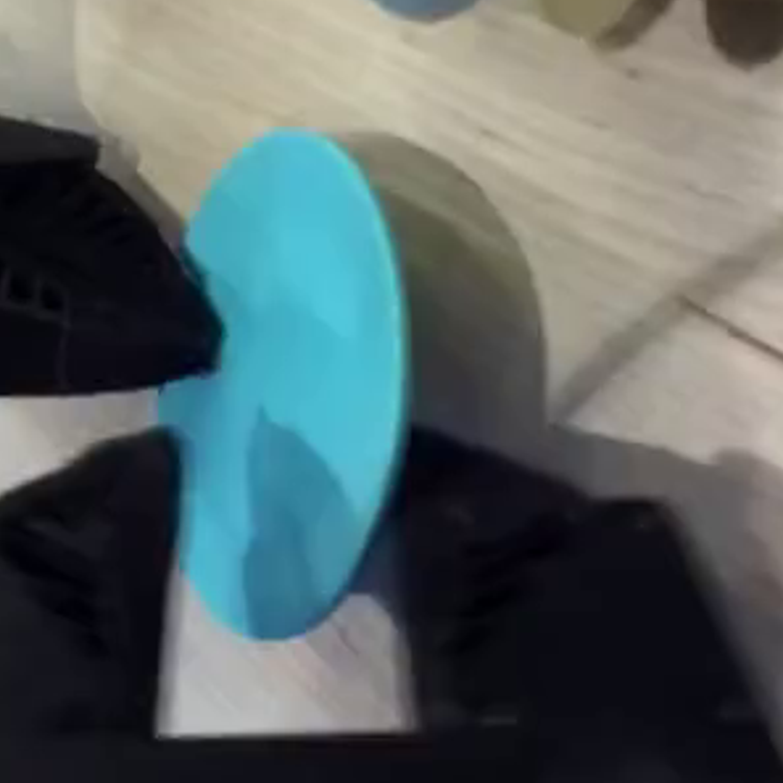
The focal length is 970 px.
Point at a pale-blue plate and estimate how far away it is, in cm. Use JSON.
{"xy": [291, 420], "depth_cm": 21.3}
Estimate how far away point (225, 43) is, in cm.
25.0
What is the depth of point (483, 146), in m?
0.209
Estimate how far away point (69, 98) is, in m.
0.289
